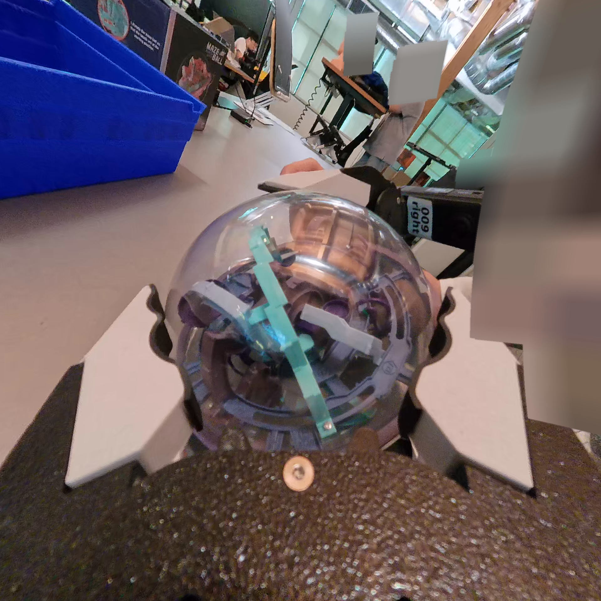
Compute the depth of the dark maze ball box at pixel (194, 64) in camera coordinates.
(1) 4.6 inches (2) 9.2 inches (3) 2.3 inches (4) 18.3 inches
4
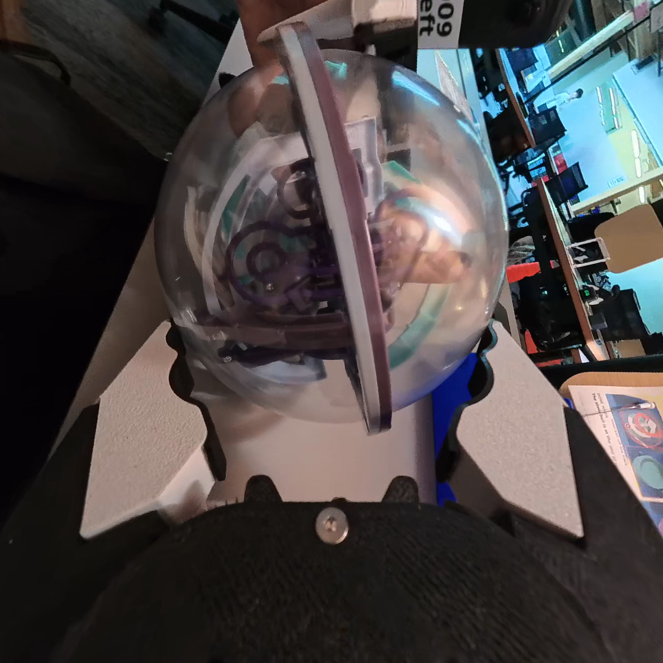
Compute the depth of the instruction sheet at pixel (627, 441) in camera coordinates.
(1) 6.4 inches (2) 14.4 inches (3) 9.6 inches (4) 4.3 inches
2
